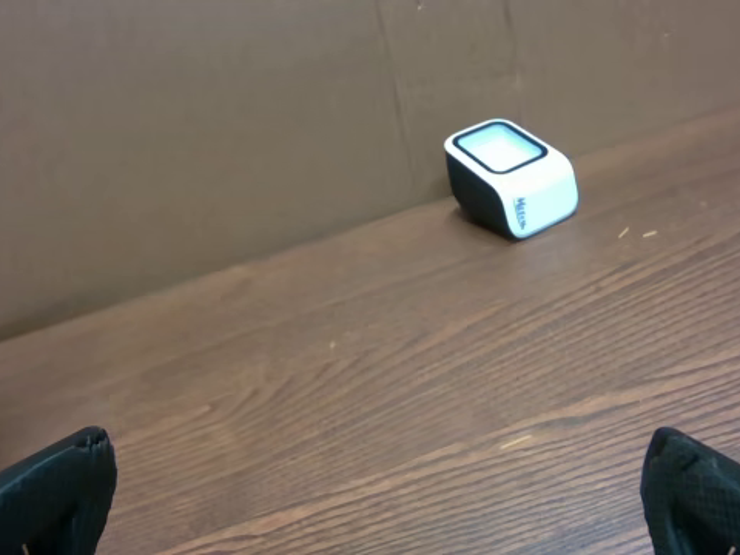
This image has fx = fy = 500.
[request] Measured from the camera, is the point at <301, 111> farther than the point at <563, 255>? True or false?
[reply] True
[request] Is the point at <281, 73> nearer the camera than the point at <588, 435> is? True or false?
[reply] False
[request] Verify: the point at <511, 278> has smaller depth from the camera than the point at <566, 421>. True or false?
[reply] False
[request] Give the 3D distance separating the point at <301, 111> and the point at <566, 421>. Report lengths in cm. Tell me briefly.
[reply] Best guess: 43.7 cm.
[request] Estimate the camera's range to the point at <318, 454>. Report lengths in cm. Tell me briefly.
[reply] 33.0 cm, roughly.
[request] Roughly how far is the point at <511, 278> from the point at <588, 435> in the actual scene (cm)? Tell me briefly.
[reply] approx 18.4 cm
